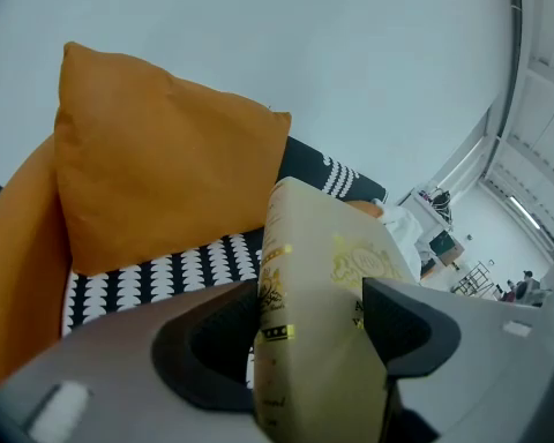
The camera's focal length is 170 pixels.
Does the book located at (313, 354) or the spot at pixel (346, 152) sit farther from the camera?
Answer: The spot at pixel (346, 152).
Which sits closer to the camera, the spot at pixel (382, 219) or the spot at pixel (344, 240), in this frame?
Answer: The spot at pixel (344, 240).
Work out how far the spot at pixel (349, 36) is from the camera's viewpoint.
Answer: Around 33.6 cm.
